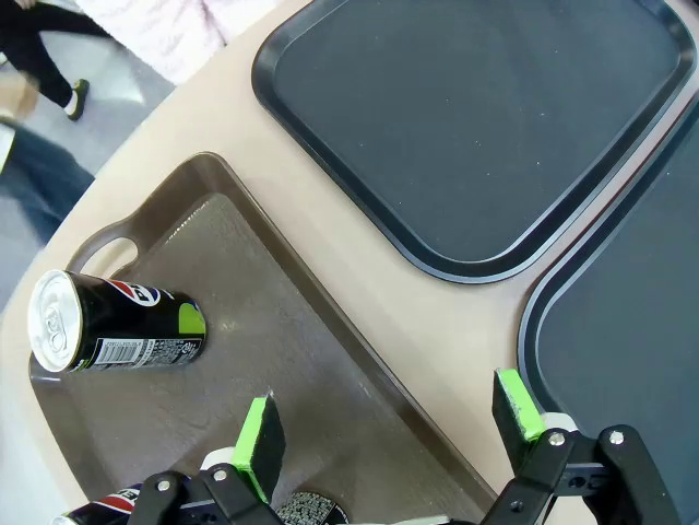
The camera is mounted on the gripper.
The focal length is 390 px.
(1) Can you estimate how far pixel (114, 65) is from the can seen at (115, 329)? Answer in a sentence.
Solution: I'd say 60.3 inches.
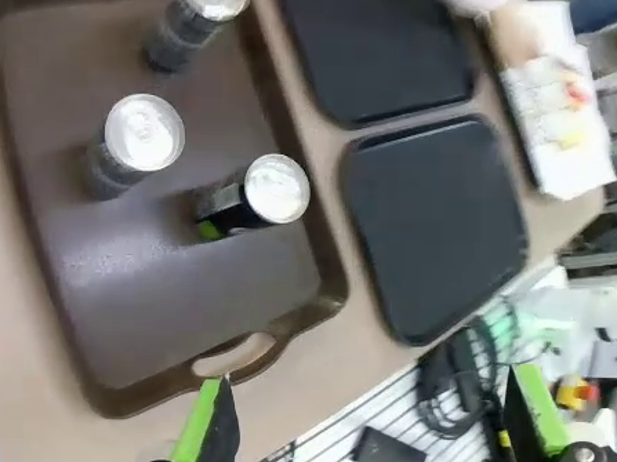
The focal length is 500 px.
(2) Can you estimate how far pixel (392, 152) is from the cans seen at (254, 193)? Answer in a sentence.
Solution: I'd say 11.9 inches.
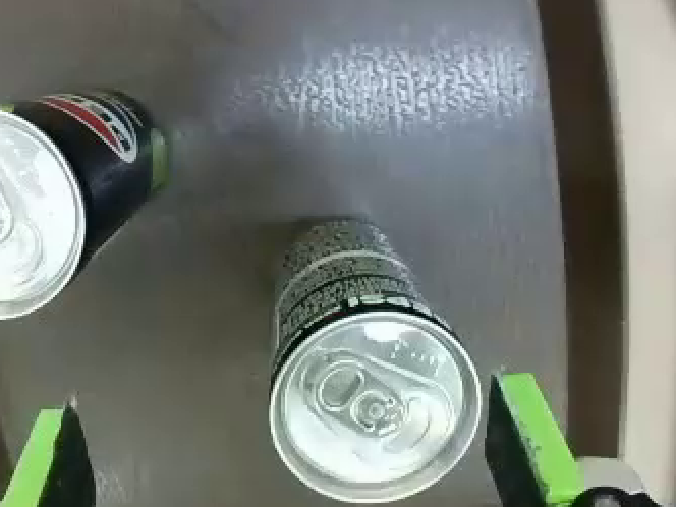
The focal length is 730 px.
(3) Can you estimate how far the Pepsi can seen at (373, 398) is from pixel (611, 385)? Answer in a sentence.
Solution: I'd say 6.3 inches.
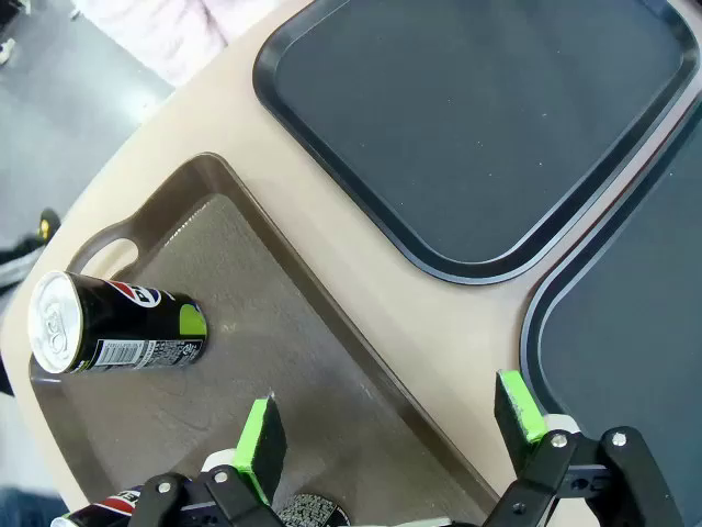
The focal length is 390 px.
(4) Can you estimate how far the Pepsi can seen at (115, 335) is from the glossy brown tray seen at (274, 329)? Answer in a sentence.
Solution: I'd say 4.2 inches.
